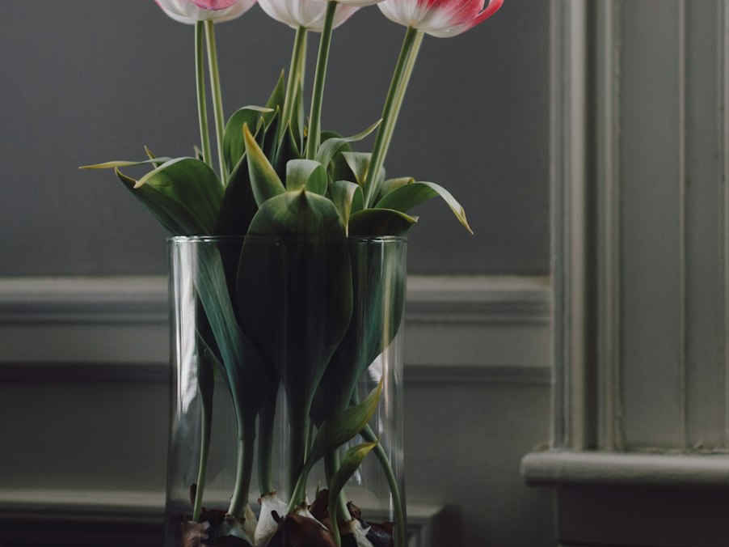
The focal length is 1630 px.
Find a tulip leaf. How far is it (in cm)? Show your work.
Position in the image: (296, 295)
Edges: (293, 191), (298, 472)
Size in pixels = sqrt((298 - 293)^2 + (472 - 191)^2) = 281 px
Actual size ≈ 16.4 cm
Depth = focal length * actual size / size in pixels = 1630 * 16.4 / 281 = 95.1 cm
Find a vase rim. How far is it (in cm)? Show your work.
Position in the image: (284, 238)
Edges: (166, 238), (406, 238)
Size in pixels = 406 - 166 = 240 px
Actual size ≈ 14.1 cm
Depth = focal length * actual size / size in pixels = 1630 * 14.1 / 240 = 95.8 cm
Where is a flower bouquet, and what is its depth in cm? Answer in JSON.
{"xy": [292, 309], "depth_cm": 94.8}
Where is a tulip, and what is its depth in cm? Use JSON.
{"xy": [436, 19], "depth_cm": 97.8}
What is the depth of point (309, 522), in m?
0.943
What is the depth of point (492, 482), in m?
1.233
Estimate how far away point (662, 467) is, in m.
1.141
